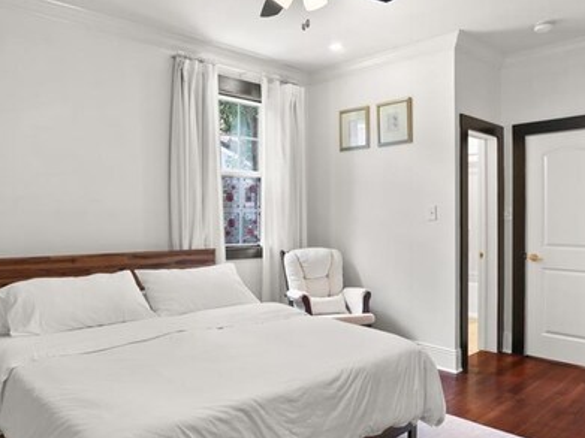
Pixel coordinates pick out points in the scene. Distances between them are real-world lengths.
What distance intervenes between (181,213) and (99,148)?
83 cm

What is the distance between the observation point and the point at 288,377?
2057 mm

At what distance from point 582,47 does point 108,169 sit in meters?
4.00

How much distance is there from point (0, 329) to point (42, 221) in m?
0.87

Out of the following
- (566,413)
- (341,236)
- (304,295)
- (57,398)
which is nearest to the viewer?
(57,398)

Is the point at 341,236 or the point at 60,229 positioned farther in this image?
the point at 341,236

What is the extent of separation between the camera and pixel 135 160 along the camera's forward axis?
12.4 ft

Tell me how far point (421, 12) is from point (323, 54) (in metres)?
1.11

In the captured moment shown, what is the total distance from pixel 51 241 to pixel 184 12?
1.92 meters

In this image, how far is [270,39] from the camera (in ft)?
13.5

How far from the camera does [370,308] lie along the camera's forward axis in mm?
4628

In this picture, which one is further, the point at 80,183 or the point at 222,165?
the point at 222,165

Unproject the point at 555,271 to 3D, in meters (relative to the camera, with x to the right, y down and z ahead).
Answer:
(2.32, 0.47, 4.42)

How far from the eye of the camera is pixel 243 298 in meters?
3.58

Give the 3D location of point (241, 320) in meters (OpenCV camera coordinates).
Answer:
(-0.33, 0.65, 3.03)

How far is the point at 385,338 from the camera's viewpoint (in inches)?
105

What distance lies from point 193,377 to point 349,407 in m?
0.71

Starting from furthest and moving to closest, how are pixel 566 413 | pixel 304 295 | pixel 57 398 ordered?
1. pixel 304 295
2. pixel 566 413
3. pixel 57 398

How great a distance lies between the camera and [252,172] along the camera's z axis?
4.69 m

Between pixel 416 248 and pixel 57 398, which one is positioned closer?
pixel 57 398

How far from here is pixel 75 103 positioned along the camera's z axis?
3478mm

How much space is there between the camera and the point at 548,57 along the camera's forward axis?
14.5ft

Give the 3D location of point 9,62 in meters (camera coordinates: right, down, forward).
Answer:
(-1.91, -1.06, 3.18)
